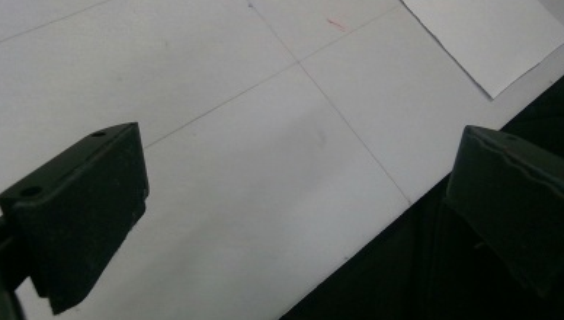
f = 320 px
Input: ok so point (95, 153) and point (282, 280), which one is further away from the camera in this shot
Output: point (282, 280)
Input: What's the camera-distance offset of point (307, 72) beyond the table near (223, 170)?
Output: 29 mm
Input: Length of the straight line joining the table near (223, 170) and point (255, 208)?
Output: 25 mm
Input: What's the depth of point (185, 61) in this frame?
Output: 178 mm
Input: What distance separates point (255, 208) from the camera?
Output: 159 mm
